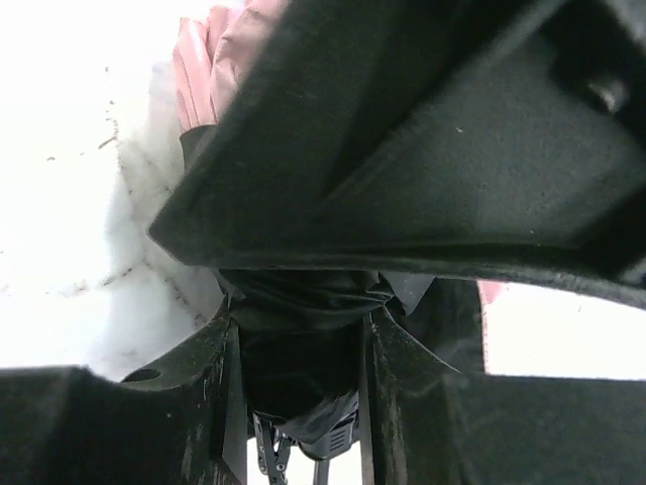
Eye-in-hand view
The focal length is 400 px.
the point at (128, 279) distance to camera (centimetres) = 13.1
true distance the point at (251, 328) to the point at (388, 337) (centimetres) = 3.8
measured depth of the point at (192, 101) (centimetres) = 11.6
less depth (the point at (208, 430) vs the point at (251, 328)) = point at (208, 430)
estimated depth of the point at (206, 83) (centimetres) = 11.4
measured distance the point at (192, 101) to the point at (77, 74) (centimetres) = 3.2
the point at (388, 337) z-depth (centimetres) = 9.5
